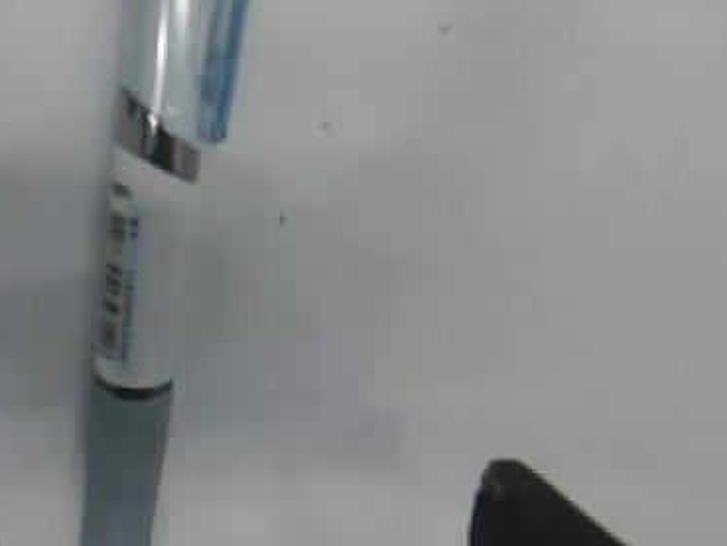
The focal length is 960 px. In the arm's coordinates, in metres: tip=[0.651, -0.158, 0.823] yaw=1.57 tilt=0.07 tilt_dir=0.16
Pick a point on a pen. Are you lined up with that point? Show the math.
Pen: pixel (138, 308)
Where the gripper would land: (220, 349)
Gap right in the image ~ -0.012 m
Gap up in the image ~ 0.013 m
Image right, in the arm's axes = (cos(yaw), sin(yaw)) = (cos(1.57), sin(1.57)) = (0.001, 1.000)
Image up, in the arm's axes = (-sin(yaw), cos(yaw)) = (-1.000, 0.001)
Move = gap right * image right + gap up * image up = -0.012 * (0.001, 1.000) + 0.013 * (-1.000, 0.001) = (-0.013, -0.012) m
New position = tip + move = (0.651, -0.158) + (-0.013, -0.012) = (0.638, -0.170) m
Distance to move = sqrt((-0.013)**2 + (-0.012)**2) = 0.018 m
Lined up (within 0.02 m)? 0.018 < 0.02, so yes
